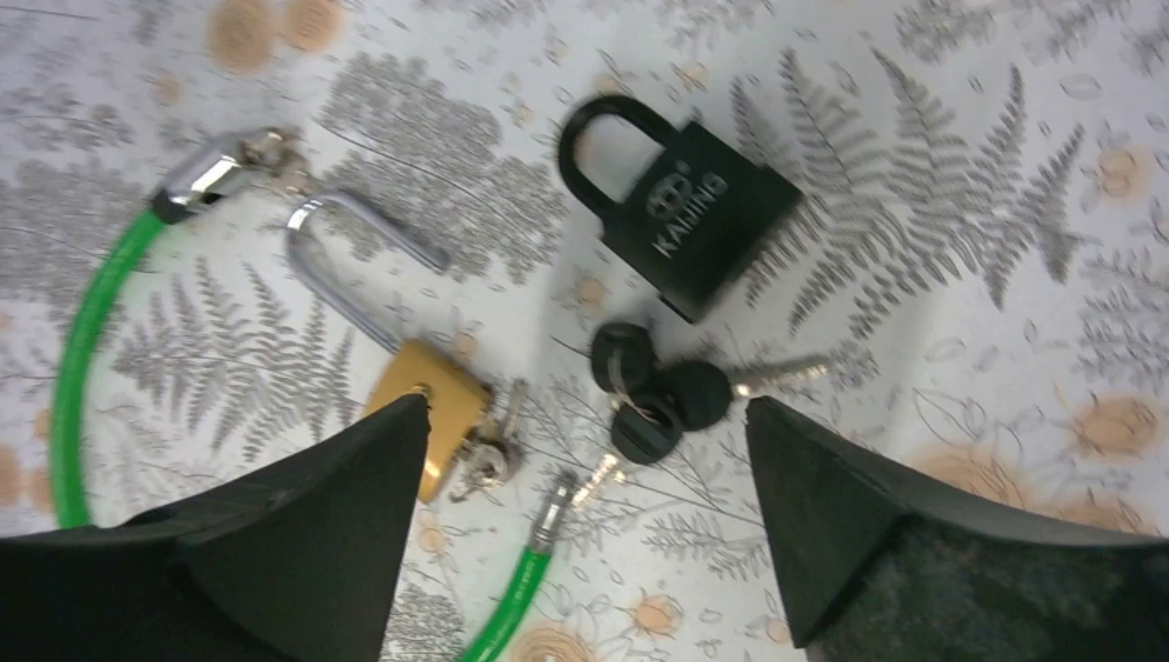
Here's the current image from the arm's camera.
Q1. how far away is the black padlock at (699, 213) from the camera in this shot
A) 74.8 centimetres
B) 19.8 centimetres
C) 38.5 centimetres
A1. B) 19.8 centimetres

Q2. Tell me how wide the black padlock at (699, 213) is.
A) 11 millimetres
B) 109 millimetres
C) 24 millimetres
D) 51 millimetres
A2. D) 51 millimetres

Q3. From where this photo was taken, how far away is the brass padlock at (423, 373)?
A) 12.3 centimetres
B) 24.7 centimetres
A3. B) 24.7 centimetres

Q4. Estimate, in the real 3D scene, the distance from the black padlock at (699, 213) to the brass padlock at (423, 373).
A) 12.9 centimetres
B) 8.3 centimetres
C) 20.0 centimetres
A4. A) 12.9 centimetres

